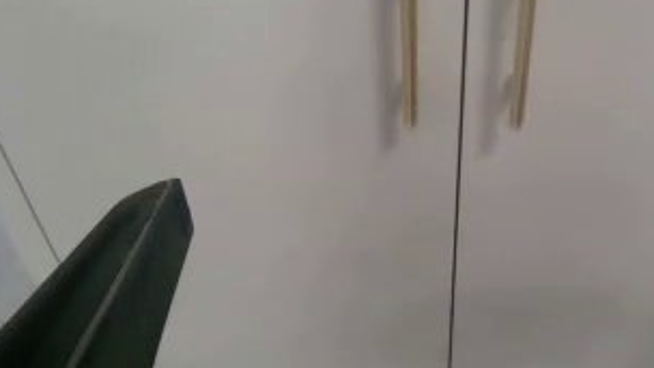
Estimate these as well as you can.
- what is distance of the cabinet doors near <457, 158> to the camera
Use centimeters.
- The camera is 57.9 centimeters from the cabinet doors near <457, 158>.
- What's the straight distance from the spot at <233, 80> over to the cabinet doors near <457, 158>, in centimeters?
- Approximately 18.7 centimeters.
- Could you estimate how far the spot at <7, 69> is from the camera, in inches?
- 22.7 inches or so.
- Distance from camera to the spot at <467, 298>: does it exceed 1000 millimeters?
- no
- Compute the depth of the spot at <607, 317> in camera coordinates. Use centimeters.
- It's roughly 69.0 centimeters from the lens.
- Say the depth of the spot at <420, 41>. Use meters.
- Around 0.512 meters.
